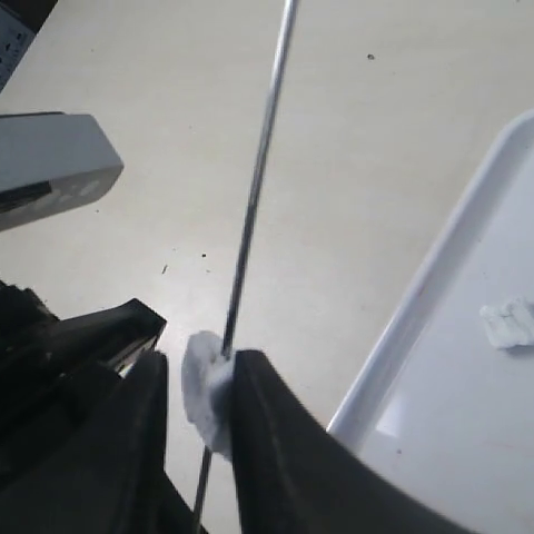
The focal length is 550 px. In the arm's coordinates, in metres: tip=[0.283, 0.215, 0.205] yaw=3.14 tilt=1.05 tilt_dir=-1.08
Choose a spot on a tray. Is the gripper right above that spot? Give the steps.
Tray: at (474, 423)
Going straight down, the gripper lands at: (479, 485)
Gap right in the image ≈ 0.004 m
Gap up in the image ≈ 0.029 m
Image right, in the arm's axes = (cos(yaw), sin(yaw)) = (cos(3.14), sin(3.14)) = (-1.000, 0.002)
Image up, in the arm's axes = (-sin(yaw), cos(yaw)) = (-0.002, -1.000)
Move = gap right * image right + gap up * image up = 0.004 * (-1.000, 0.002) + 0.029 * (-0.002, -1.000) = (-0.004, -0.029) m
New position = tip + move = (0.283, 0.215) + (-0.004, -0.029) = (0.279, 0.186) m
Length of the move = sqrt((-0.004)^2 + (-0.029)^2) = 0.029 m
Lined up (within 0.02 m)? 0.029 >= 0.02, so no
